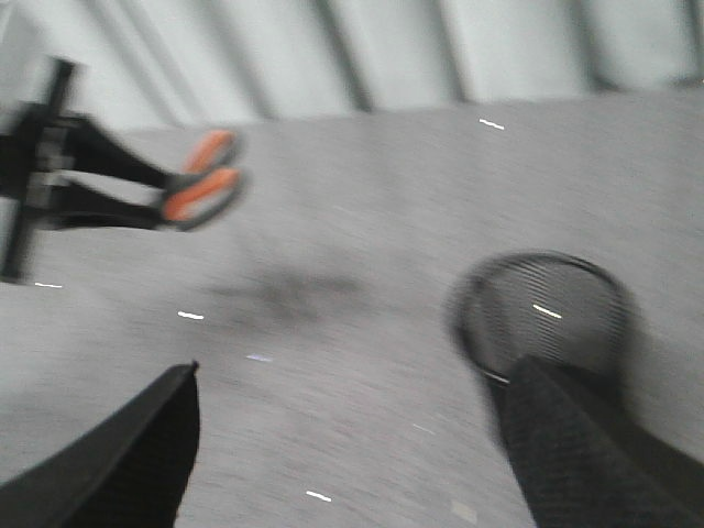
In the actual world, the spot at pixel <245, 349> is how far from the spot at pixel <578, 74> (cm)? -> 44.7
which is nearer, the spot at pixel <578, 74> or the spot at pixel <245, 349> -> spot at pixel <245, 349>
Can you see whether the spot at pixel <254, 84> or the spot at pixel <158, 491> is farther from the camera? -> spot at pixel <254, 84>
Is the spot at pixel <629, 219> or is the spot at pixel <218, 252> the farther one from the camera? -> spot at pixel <218, 252>
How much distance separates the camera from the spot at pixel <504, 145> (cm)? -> 56.7
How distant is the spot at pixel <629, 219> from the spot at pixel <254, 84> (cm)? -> 52.5
